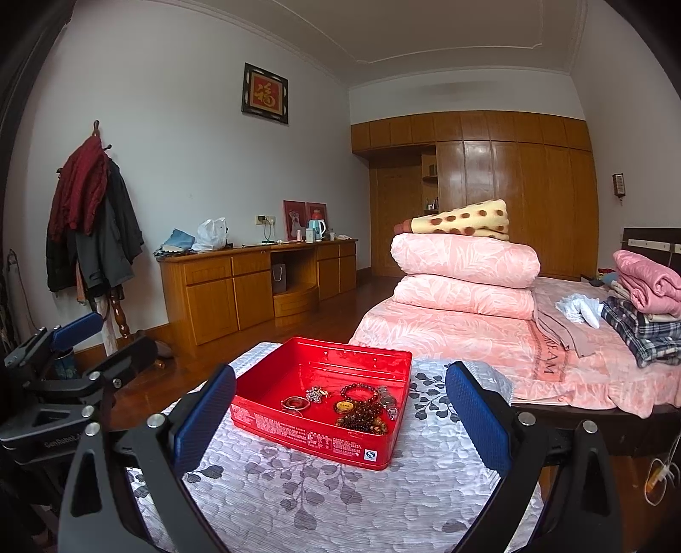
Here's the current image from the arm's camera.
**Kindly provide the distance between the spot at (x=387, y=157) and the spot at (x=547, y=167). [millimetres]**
approx. 2548 millimetres

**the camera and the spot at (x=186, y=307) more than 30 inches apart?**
yes

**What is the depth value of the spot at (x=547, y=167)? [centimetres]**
approx. 225.3 centimetres

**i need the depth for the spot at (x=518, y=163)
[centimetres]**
approx. 248.1 centimetres

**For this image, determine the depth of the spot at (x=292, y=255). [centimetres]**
approx. 258.5 centimetres

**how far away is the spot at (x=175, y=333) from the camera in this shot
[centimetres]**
approx. 169.3 centimetres

